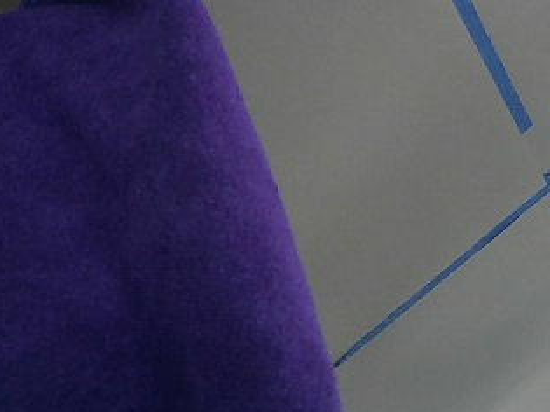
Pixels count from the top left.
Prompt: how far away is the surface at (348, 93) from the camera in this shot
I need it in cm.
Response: 44.9

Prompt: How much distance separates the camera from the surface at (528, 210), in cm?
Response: 59.7

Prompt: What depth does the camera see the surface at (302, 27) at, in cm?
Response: 40.8

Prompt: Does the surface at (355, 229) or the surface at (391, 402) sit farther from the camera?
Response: surface at (391, 402)

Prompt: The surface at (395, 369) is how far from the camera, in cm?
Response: 65.5

